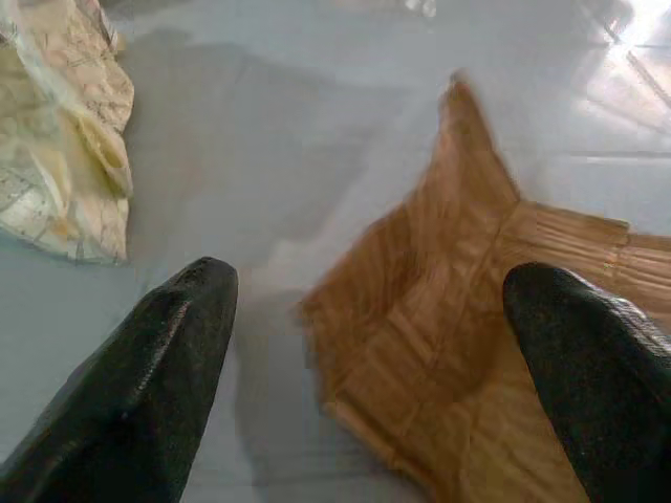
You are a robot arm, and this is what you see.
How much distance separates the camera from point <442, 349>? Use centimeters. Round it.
Around 10 cm
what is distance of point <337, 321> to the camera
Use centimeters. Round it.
Around 11 cm
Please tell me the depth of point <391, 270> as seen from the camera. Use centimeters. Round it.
Around 12 cm
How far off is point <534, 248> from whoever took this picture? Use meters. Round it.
Around 0.13 m
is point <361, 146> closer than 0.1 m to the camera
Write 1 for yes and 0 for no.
0
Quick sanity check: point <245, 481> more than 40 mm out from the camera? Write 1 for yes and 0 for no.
1
